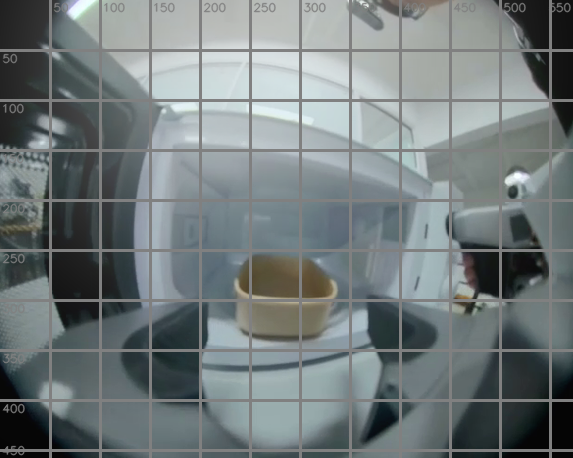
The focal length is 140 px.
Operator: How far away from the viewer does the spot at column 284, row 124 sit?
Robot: Approximately 4.0 inches
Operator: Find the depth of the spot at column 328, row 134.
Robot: Approximately 4.3 inches
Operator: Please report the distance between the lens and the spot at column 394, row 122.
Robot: Approximately 45.8 inches
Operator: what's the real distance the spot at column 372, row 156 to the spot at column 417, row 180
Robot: Approximately 3.4 inches
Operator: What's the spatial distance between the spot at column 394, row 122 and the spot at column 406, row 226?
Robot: Approximately 77.2 inches
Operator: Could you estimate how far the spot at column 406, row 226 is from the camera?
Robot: Approximately 6.5 inches
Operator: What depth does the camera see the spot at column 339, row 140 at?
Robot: Approximately 4.4 inches
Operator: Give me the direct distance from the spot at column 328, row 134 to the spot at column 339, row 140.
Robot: Approximately 0.5 inches
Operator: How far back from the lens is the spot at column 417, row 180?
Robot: Approximately 5.5 inches
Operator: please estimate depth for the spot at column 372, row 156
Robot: Approximately 4.8 inches
